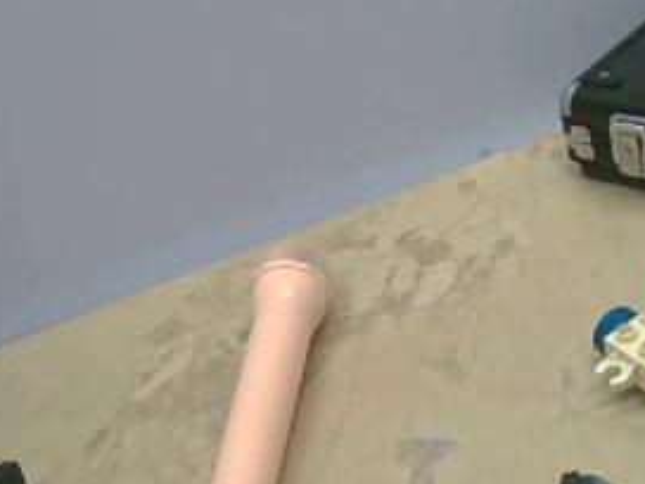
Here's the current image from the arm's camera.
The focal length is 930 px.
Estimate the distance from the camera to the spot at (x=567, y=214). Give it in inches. 22.8 inches
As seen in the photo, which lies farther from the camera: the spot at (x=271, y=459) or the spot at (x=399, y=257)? The spot at (x=399, y=257)
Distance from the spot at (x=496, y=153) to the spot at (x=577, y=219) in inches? 4.5 inches
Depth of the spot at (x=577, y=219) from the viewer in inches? 22.5 inches
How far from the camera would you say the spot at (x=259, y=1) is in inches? 24.6 inches
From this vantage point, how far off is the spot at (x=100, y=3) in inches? 24.0 inches
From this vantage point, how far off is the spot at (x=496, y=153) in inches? 26.4 inches
